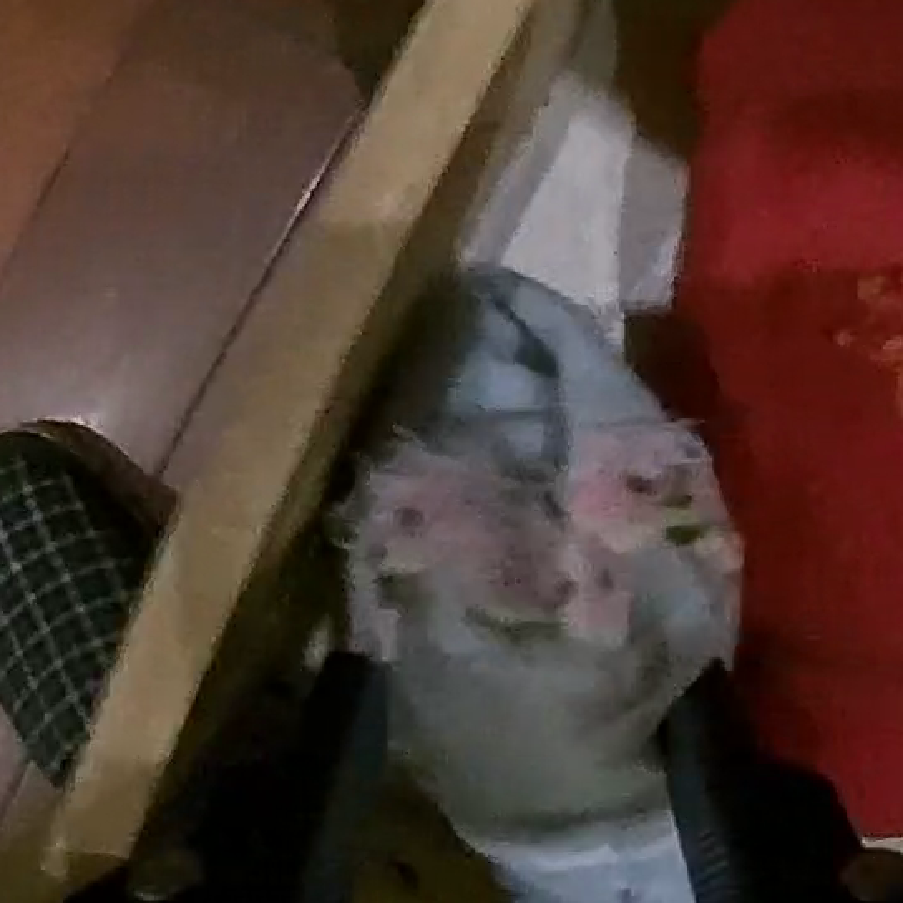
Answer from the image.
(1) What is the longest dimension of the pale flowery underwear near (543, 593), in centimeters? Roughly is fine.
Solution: 8
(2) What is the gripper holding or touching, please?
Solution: A pale cloth with pink flowers
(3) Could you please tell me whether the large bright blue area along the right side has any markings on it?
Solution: The large area along the right side is actually red rather than bright blue, and it has some lighter orange-yellow markings near the edge.
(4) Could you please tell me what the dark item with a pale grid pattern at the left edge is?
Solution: It is something covered in dark checked fabric, possibly a slipper.
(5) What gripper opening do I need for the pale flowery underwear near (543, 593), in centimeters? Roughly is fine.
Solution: 5
